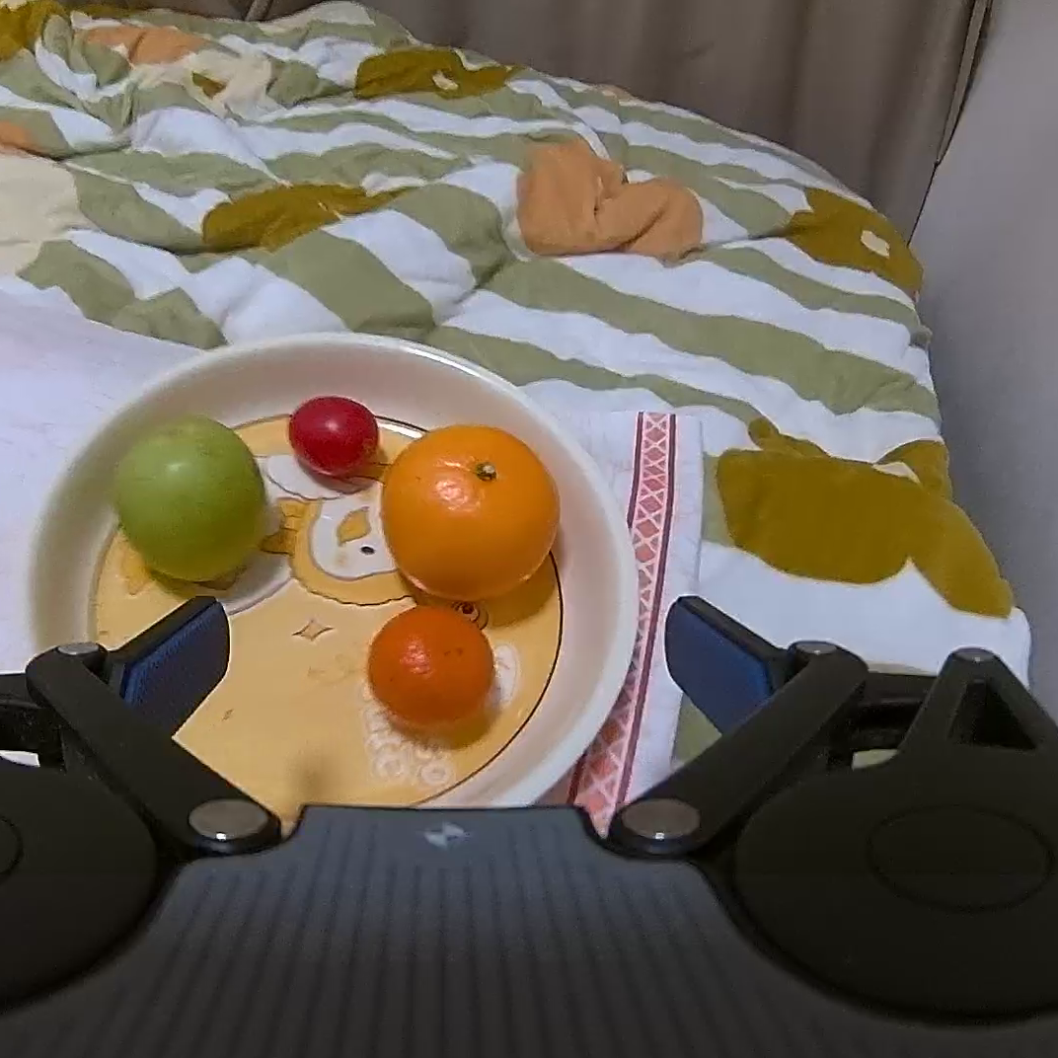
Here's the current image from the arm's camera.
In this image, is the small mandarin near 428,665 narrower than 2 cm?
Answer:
no
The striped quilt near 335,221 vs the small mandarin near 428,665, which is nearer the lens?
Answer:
small mandarin
